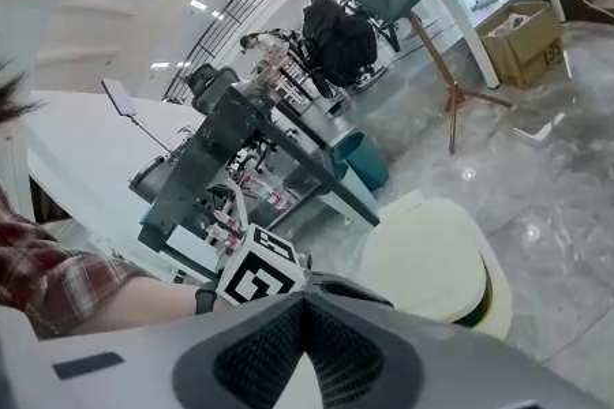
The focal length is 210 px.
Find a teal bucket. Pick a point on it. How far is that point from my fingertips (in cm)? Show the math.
Where the fingertips would meet: pixel (292, 291), depth ≈ 10.7 cm
Teal bucket: pixel (378, 171), depth ≈ 110.2 cm
Forward = object depth - fingertip depth = 110.2 - 10.7 = 99.5 cm
Right of the fingertips ≈ 41.2 cm
Down from the fingertips ≈ -18.1 cm
Total distance = sqrt(forward^2 + right^2 + down^2) = sqrt(99.5^2 + 41.2^2 + (-18.1)^2) = 109.2 cm
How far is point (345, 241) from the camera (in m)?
1.116
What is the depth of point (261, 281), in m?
0.182
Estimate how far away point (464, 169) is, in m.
0.777
